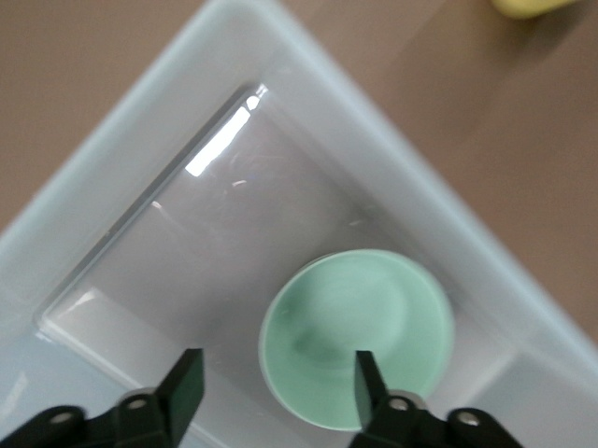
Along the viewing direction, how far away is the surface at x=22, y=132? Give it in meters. 0.228 meters
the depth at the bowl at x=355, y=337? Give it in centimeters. 27.6 centimeters
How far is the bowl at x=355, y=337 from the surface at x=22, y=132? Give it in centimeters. 26.6 centimeters
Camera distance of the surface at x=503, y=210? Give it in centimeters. 27.5 centimeters
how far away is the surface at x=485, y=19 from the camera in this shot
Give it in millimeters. 250 millimeters
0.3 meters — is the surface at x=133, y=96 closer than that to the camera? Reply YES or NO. YES
